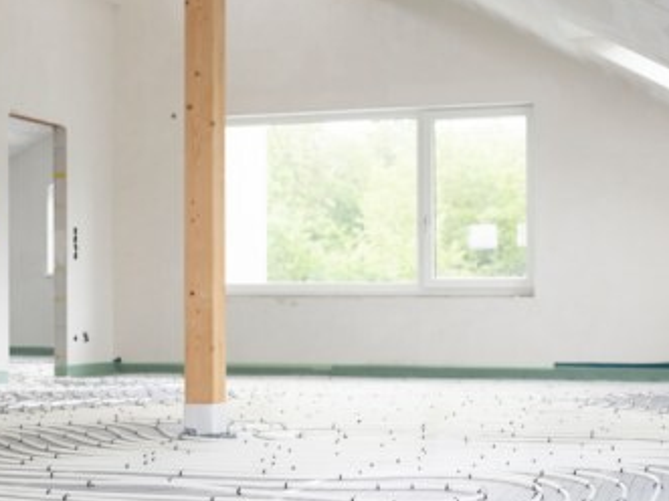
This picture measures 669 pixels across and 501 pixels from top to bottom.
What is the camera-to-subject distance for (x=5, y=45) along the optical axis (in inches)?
381

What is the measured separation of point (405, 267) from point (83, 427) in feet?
15.7

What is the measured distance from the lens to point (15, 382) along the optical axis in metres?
9.97

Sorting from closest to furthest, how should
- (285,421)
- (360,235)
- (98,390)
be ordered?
1. (285,421)
2. (98,390)
3. (360,235)

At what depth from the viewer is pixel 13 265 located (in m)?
14.8

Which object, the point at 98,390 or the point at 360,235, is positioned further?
the point at 360,235

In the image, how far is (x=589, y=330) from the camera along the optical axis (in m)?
10.2

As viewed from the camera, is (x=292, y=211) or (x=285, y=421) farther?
(x=292, y=211)

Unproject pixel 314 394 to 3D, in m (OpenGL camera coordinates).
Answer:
(-0.14, -1.00, -8.77)

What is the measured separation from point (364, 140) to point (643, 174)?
2378 mm

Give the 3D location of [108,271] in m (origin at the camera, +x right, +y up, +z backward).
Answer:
(-2.00, -0.19, -11.21)

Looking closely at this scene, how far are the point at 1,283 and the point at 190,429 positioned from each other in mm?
4315

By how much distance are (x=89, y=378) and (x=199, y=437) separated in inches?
183

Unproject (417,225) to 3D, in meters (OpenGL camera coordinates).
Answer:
(0.70, 0.21, -10.75)

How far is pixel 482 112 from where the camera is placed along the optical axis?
10541 mm

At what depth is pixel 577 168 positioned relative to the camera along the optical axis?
402 inches

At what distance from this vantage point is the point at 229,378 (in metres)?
10.6

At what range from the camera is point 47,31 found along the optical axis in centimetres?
1031

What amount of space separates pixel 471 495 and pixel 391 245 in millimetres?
6587

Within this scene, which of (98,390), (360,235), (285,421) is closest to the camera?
(285,421)

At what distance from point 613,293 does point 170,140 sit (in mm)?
4020

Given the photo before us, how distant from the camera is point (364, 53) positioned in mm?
10768
